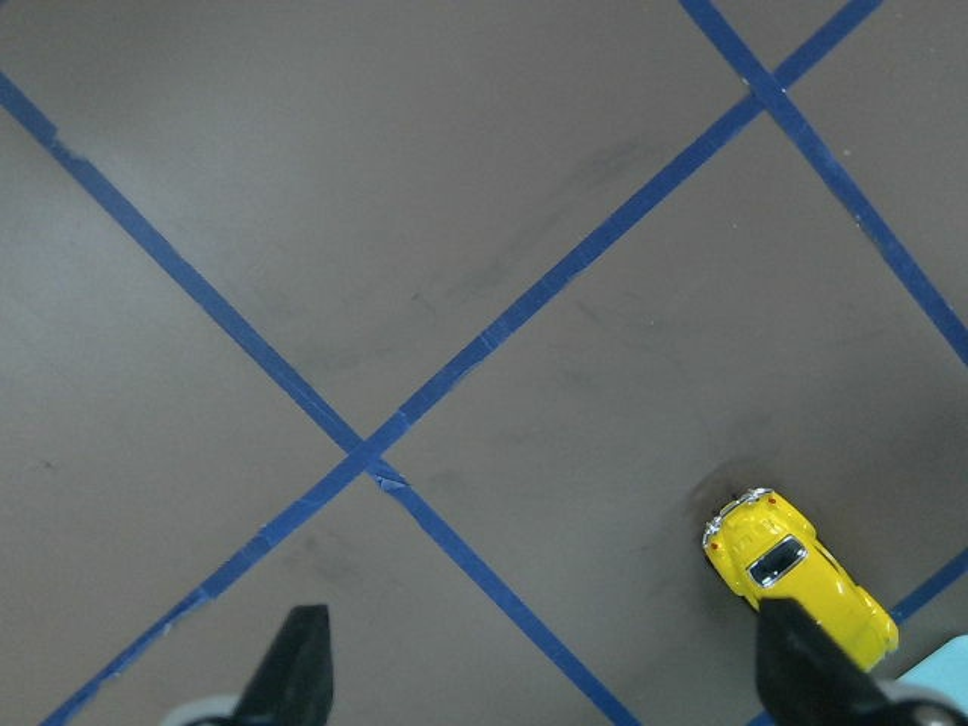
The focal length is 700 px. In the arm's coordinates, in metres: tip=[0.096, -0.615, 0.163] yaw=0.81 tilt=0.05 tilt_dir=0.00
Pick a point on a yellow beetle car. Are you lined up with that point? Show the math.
Yellow beetle car: pixel (761, 545)
Going straight down, the gripper lands at: (503, 443)
Offset right in the image ≈ 0.113 m
Offset up in the image ≈ -0.042 m
Image right, in the arm's axes = (cos(yaw), sin(yaw)) = (cos(0.81), sin(0.81)) = (0.689, 0.724)
Image up, in the arm's axes = (-sin(yaw), cos(yaw)) = (-0.724, 0.689)
Move = offset right × image right + offset up × image up = 0.113 × (0.689, 0.724) + (-0.042) × (-0.724, 0.689) = (0.108, 0.053) m
Goal = tip + move = (0.096, -0.615) + (0.108, 0.053) = (0.204, -0.562) m
Distance to move = √(0.108² + 0.053²) = 0.120 m
Lined up (within 0.02 m)? 0.120 ≥ 0.02, so no
